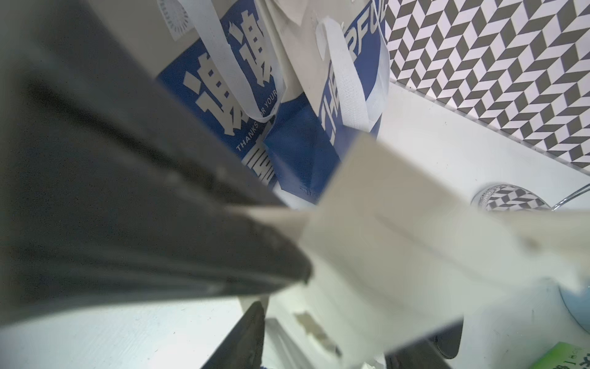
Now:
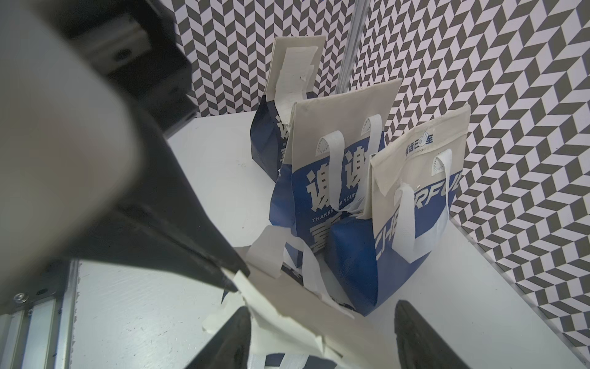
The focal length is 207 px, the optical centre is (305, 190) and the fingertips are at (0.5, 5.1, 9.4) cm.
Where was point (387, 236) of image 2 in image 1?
[332, 110]
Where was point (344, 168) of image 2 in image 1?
[239, 55]
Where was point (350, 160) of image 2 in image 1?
[241, 39]
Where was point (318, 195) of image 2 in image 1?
[223, 110]
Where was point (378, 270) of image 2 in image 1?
[340, 157]
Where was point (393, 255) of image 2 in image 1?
[348, 133]
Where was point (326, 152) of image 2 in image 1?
[190, 30]
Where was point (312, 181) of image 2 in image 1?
[202, 91]
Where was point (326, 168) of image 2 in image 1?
[210, 61]
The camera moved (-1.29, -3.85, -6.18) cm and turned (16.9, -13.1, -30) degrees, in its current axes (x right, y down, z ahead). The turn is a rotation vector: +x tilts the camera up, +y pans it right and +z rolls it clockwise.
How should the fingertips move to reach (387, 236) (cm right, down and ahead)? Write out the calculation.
In image 1: (332, 110)
Lens distortion: small, but non-square pixels can throw off triangulation
Depth ≈ 25.5 cm
Right of the camera ≈ 10.1 cm
Down from the camera ≈ 5.3 cm
From the fingertips = (right, down, depth) - fingertips = (10.1, 5.3, 25.5) - (0.5, 5.1, 9.4) = (9.6, 0.2, 16.1) cm
Would the fingertips close on that exact spot? no
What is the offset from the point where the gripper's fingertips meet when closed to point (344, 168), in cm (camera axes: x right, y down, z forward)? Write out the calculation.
In image 1: (239, 55)
Lens distortion: small
Without the rotation = (239, 55) rotated by (-16.9, 13.1, 30) degrees = (342, 128)
Disparity in y = 128 - 168 = -40 px
Pixels from centre = 128 - 190 = -62 px
Depth = (focal length × move down - pixels from centre × move ahead) / disparity = (207 × (-3.85) - (-62) × (-6.18)) / (-40) = (-796.95 - 383.16) / (-40) = -1180.11 / (-40) = 29.5 cm
Right of the camera ≈ 5.6 cm
Down from the camera ≈ -2.9 cm
From the fingertips = (right, down, depth) - fingertips = (5.6, -2.9, 29.5) - (0.5, 5.1, 9.4) = (5.1, -8.0, 20.1) cm
Would the fingertips close on that exact spot? no
